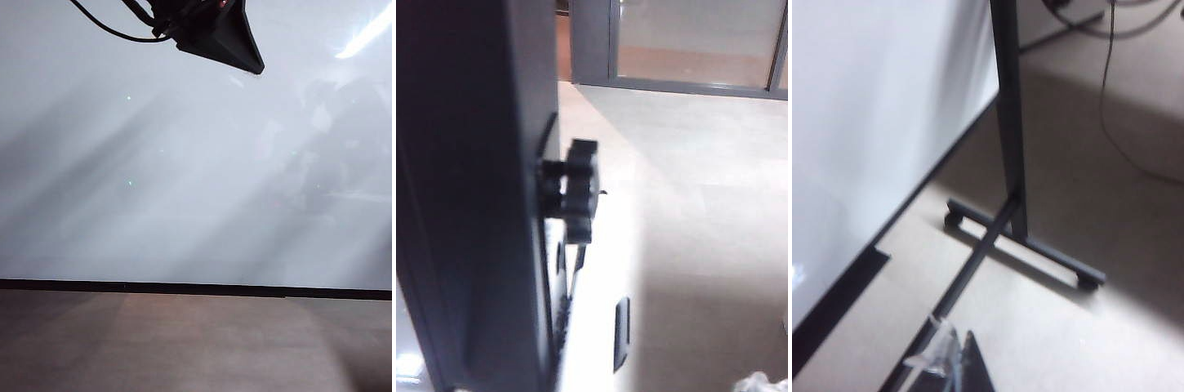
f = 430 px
The gripper is lined up with the dark frame post near <478, 187> once it moves 0.020 m left and 0.047 m up.
The fingertips would draw even with the dark frame post near <478, 187> after a forward move of 0.006 m.
